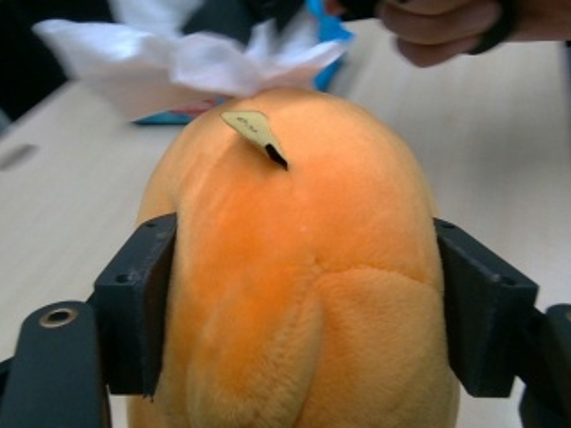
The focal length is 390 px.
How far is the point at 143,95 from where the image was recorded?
0.124 meters

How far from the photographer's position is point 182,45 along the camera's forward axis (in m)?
0.111

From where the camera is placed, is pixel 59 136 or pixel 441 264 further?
pixel 59 136

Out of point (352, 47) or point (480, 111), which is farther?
point (352, 47)

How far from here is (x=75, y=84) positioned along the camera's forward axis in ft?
1.806

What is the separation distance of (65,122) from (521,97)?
47.0 centimetres

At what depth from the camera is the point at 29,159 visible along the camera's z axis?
410 mm

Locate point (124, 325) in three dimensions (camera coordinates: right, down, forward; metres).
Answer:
(-0.029, 0.020, 0.067)

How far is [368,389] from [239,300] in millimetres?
26

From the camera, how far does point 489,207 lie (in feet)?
0.689

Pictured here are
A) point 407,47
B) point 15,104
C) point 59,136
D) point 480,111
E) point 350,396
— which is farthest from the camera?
point 15,104

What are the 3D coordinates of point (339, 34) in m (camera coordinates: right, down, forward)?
(0.047, -0.157, 0.343)

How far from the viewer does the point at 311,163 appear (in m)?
0.081

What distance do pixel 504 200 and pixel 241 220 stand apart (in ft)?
0.601

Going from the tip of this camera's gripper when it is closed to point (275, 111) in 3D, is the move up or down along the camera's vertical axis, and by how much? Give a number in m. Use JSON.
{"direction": "up", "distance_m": 0.032}

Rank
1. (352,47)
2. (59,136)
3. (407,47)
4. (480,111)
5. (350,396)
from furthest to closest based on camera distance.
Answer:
1. (59,136)
2. (352,47)
3. (480,111)
4. (407,47)
5. (350,396)

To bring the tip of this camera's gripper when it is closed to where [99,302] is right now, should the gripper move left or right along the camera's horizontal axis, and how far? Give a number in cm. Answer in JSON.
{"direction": "left", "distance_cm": 3.5}

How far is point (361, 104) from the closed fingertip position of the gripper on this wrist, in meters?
0.226

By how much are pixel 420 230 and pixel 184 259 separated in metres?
0.048

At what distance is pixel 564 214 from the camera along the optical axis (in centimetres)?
19.6

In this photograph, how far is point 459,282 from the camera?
8.0cm

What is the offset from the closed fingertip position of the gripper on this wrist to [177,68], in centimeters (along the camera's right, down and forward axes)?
(-3.5, -5.1, 0.1)

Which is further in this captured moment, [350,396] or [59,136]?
[59,136]

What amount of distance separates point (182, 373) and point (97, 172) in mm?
326

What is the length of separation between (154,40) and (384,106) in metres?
0.224

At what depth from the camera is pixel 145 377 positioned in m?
0.070

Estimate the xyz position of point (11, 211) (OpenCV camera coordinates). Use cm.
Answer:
(-25.5, -0.2, 34.2)
